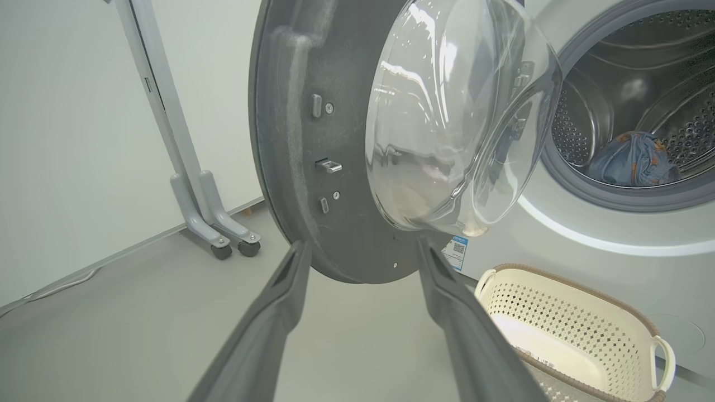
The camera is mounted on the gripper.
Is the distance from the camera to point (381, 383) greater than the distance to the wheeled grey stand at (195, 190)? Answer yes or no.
no
